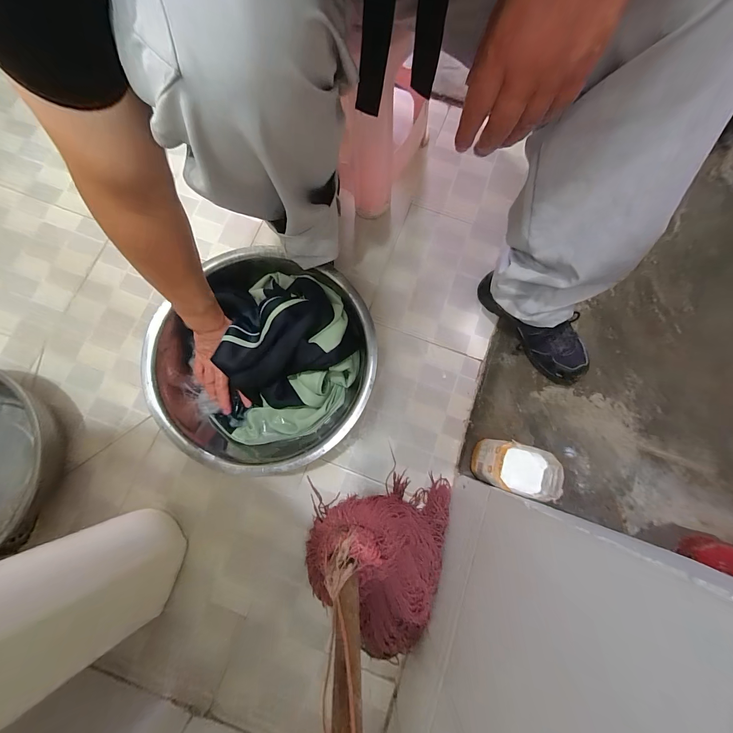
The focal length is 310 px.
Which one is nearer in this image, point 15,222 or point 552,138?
point 552,138

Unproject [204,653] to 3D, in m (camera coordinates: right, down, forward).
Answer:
(-0.279, 0.495, 0.537)

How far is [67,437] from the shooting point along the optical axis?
1.973 ft

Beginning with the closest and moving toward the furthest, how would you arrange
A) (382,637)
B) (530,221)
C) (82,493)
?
(530,221) → (382,637) → (82,493)

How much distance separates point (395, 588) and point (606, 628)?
299mm

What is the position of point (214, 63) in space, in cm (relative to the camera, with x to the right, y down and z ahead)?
(-8.4, -16.6, 17.1)

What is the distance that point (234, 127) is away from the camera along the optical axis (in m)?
0.197

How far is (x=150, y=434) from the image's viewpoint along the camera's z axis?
0.613 m

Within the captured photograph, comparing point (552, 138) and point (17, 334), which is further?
point (17, 334)

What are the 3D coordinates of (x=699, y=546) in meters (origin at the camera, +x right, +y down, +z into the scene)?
(0.606, 0.327, 0.566)

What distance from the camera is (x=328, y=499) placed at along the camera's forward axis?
1.955 feet

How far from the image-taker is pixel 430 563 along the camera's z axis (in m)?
0.502

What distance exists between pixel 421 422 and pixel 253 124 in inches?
21.37

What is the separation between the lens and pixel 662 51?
25.2cm

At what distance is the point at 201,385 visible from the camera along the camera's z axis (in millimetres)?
601

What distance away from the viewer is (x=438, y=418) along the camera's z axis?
632mm

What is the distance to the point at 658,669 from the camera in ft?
0.737

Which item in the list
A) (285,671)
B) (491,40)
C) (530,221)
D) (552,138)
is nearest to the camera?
(491,40)

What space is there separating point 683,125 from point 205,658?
95.0 centimetres

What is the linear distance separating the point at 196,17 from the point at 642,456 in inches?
33.79

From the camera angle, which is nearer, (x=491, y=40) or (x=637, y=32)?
(x=491, y=40)

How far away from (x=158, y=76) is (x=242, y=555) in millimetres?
663

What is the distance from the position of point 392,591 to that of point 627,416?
57.3 cm
